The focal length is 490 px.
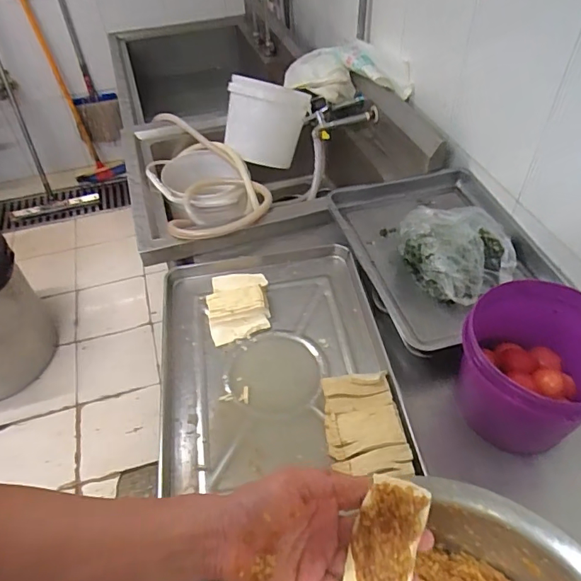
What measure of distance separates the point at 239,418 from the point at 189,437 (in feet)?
0.297

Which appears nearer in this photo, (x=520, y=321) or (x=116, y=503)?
(x=116, y=503)

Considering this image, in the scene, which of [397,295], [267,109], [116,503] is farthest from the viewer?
[267,109]

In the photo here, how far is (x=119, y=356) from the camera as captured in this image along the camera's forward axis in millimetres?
1775

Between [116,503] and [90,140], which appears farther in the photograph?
[90,140]

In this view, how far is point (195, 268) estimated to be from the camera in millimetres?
1064

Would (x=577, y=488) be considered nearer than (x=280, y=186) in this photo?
Yes

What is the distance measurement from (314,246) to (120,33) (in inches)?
50.58

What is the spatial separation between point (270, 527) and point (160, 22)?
1.753 m

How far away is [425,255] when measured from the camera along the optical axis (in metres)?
0.956

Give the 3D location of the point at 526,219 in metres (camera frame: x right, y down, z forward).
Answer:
(0.505, -0.152, 1.042)

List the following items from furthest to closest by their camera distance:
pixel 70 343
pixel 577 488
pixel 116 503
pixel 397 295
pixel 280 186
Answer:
pixel 70 343, pixel 280 186, pixel 397 295, pixel 577 488, pixel 116 503

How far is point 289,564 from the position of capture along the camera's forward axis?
1.343ft

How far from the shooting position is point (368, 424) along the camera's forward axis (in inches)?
31.07

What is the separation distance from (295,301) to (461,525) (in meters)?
0.518

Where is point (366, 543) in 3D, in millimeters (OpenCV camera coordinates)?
(65, 217, 417)

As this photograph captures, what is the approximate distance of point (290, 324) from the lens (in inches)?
38.75

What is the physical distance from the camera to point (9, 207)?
87.56 inches

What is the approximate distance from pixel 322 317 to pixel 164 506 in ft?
2.018

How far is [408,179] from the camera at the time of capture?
3.798ft

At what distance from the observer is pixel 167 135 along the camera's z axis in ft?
4.543

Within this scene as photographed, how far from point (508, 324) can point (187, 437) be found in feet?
1.905

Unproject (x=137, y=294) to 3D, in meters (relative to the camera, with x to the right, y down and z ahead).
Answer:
(-0.626, 0.017, 1.985)
